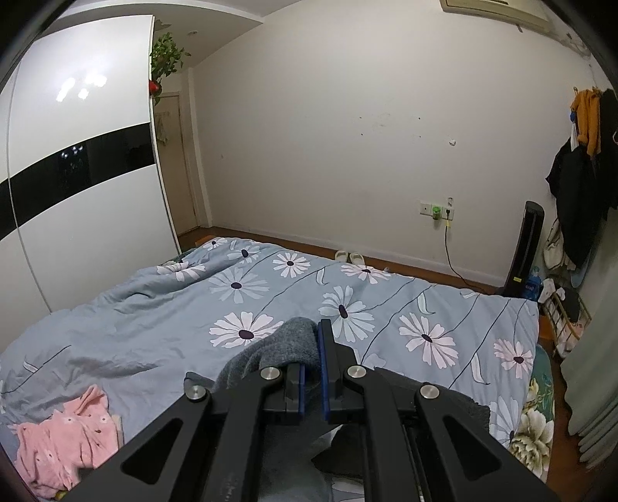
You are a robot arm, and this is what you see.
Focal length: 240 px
more distant of the floral bedcover located at (162, 321) / the spot at (275, 139): the spot at (275, 139)
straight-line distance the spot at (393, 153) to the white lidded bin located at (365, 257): not in frame
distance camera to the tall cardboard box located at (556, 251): not in view
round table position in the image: not in the image
